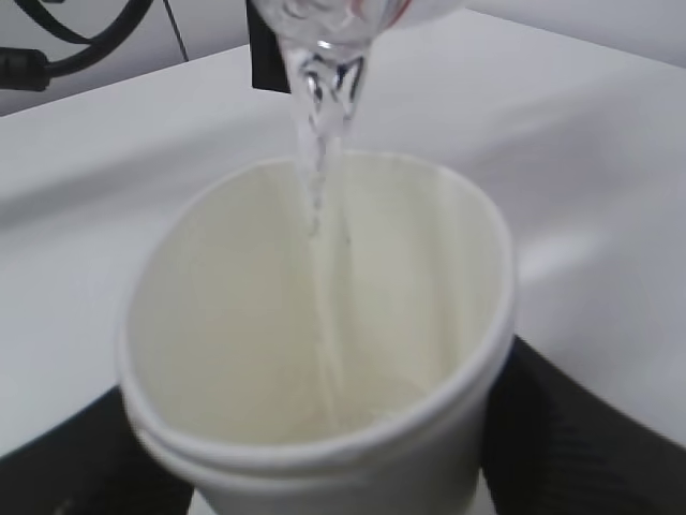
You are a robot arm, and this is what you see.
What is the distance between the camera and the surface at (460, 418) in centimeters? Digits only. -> 7.8
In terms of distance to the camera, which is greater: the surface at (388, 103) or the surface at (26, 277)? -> surface at (388, 103)
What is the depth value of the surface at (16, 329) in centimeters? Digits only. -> 29.0
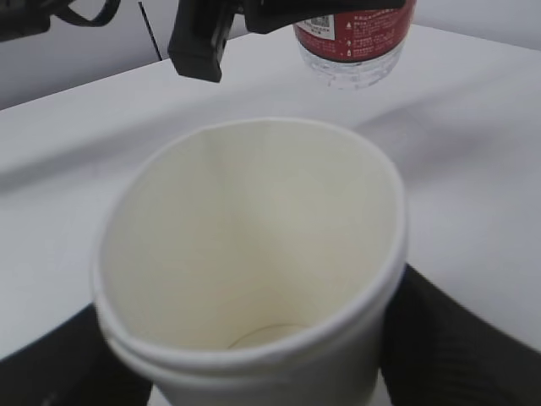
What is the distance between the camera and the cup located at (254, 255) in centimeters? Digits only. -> 15.0
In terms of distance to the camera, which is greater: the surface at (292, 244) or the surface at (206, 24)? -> surface at (206, 24)
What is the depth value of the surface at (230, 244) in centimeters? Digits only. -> 14.3
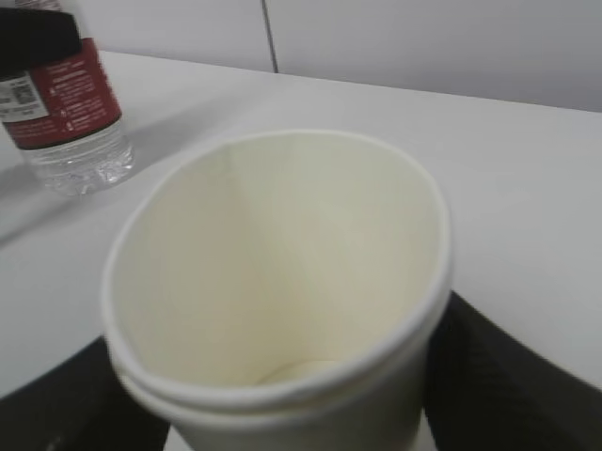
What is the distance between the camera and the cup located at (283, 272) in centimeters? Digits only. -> 14.4
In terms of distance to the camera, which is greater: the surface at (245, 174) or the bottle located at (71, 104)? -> bottle located at (71, 104)
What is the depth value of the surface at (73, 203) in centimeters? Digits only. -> 30.9
